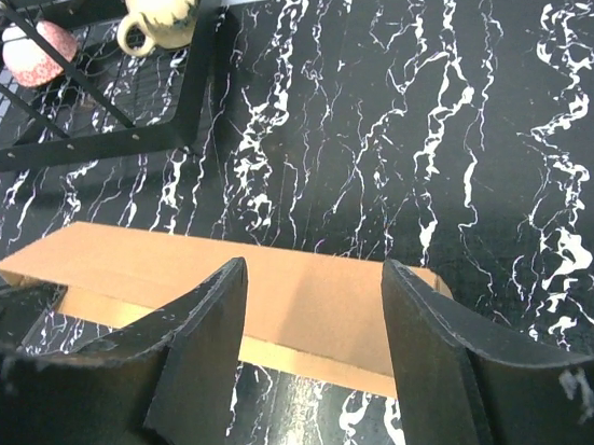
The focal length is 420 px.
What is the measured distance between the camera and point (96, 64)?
27.22 inches

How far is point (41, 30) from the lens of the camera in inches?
25.91

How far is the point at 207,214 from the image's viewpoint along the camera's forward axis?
0.51 m

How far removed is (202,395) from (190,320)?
0.02 metres

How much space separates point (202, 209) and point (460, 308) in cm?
44.4

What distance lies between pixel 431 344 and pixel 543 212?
34.9 centimetres

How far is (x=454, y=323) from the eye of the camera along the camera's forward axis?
0.09 metres

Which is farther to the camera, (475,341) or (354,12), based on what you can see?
(354,12)

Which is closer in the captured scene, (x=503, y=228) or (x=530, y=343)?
(x=530, y=343)

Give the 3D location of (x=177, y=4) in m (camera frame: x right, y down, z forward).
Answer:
(-0.158, -0.289, 0.559)

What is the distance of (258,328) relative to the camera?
195 mm

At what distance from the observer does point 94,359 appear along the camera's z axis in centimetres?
6.5

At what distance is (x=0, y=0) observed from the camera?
0.35m

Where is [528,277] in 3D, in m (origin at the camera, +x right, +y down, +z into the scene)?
(0.203, 0.048, 0.358)

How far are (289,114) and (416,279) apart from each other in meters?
0.43

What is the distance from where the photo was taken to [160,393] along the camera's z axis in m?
0.07

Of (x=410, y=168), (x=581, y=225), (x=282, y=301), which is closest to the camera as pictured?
(x=282, y=301)

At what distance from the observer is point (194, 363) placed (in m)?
0.09

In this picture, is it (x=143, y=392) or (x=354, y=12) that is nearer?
(x=143, y=392)

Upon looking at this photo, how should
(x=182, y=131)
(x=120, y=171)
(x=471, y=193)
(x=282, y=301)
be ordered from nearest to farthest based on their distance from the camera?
1. (x=282, y=301)
2. (x=471, y=193)
3. (x=182, y=131)
4. (x=120, y=171)

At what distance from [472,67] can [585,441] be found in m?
0.48

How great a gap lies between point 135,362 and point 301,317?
138 mm

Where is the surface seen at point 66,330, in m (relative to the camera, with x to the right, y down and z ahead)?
(-0.278, 0.130, 0.522)
